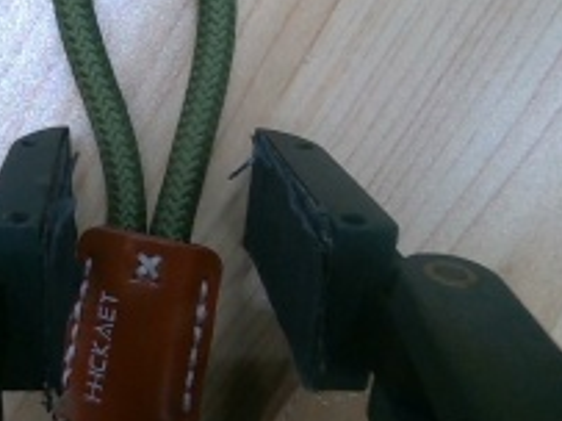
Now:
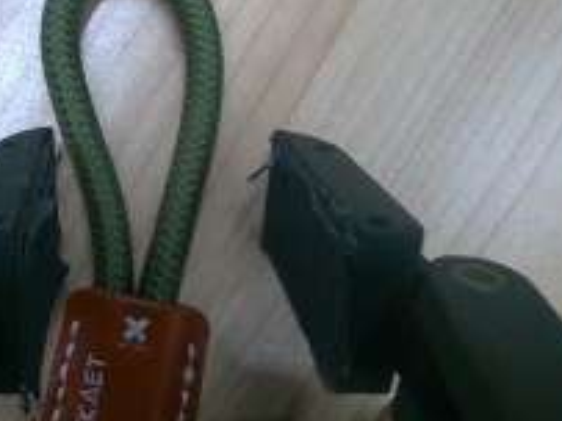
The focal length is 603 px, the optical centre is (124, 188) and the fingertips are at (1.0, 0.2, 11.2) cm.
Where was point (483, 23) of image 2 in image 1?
out of view
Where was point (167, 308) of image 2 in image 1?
[180, 246]
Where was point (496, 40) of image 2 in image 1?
[497, 13]
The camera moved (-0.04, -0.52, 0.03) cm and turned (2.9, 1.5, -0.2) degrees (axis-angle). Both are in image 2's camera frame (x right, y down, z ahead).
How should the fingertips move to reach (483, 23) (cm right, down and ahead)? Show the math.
In image 1: out of view, so can't triangulate
Estimated depth ≈ 11.8 cm
Right of the camera = (x − centre x) × depth ÷ focal length = (483 − 124) × 11.8 ÷ 603 = 7.0 cm
Down from the camera = (y − centre y) × depth ÷ focal length = (23 − 188) × 11.8 ÷ 603 = -3.2 cm
Offset = (right, down, depth) − fingertips = (7.0, -3.2, 11.8) − (1.0, 0.2, 11.2) = (6.0, -3.4, 0.6) cm
Between the fingers? no
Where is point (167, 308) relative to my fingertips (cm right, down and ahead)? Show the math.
In image 1: (180, 246)
Lens distortion: small
Without the rotation = (180, 246) rotated by (-2.9, -1.5, 0.2) degrees = (164, 277)
Disparity in y = 277 − 308 = -31 px
Pixels from centre = 277 − 188 = 89 px
Depth = (focal length × move down − pixels from centre × move ahead) ÷ disparity = (603 × (-0.52) − 89 × 0.03) ÷ (-31) = (-313.56 − 2.67) ÷ (-31) = -316.23 ÷ (-31) = 10.2 cm
Right of the camera = (x − centre x) × depth ÷ focal length = (167 − 124) × 10.2 ÷ 603 = 0.7 cm
Down from the camera = (y − centre y) × depth ÷ focal length = (308 − 188) × 10.2 ÷ 603 = 2.0 cm
Offset = (right, down, depth) − fingertips = (0.7, 2.0, 10.2) − (1.0, 0.2, 11.2) = (-0.3, 1.8, -1.0) cm
Between the fingers? maybe
